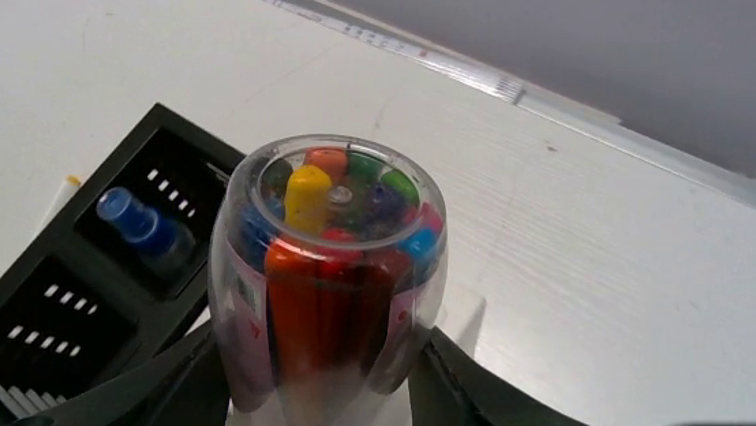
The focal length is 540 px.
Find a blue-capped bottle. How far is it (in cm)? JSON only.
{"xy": [163, 242], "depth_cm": 28.2}
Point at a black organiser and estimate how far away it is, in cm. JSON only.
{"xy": [78, 310], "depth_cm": 32.3}
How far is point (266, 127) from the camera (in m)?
0.449
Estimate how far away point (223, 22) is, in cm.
50.3
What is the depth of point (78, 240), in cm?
28.4
